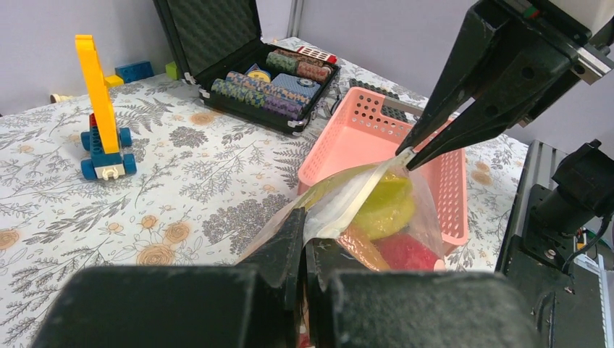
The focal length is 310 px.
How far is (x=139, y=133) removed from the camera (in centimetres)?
50.0

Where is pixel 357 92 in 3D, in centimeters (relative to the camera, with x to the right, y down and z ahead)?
(9.0, -15.6, 57.4)

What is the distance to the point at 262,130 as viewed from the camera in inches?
22.43

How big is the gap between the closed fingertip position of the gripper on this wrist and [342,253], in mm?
58

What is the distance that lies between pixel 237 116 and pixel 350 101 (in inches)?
8.40

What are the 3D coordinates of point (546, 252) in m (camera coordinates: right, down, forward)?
(0.352, 0.112, 0.456)

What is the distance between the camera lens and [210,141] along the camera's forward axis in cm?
51.9

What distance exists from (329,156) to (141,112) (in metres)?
0.337

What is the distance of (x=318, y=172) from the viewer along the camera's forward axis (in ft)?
1.649

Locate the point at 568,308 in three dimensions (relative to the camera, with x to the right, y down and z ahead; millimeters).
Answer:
(336, 170, 399)

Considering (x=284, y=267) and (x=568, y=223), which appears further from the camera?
(x=568, y=223)

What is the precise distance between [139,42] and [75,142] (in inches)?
10.07

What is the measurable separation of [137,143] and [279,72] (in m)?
0.360

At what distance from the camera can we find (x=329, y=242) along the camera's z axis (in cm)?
10.2

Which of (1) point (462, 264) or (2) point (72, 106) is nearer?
(1) point (462, 264)

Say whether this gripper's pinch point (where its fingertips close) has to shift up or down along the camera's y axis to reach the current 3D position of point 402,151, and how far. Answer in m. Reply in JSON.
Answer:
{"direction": "up", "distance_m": 0.039}

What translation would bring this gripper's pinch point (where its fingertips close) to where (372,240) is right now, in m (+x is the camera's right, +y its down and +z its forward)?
(0.042, 0.021, 0.046)

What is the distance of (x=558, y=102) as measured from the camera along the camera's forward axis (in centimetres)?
68.7

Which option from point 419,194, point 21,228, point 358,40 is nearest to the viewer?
point 419,194

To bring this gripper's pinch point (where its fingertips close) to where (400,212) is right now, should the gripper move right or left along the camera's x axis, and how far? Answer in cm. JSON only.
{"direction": "right", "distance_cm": 6.9}

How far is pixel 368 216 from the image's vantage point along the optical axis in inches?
8.05

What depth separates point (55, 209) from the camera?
372 millimetres

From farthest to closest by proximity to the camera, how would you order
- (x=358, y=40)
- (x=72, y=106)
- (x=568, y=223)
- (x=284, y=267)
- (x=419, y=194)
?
(x=358, y=40)
(x=72, y=106)
(x=568, y=223)
(x=419, y=194)
(x=284, y=267)

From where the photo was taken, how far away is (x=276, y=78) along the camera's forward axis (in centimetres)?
66.6

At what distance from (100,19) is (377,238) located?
1.972ft

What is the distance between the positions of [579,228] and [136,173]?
26.62 inches

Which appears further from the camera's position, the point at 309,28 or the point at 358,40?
the point at 309,28
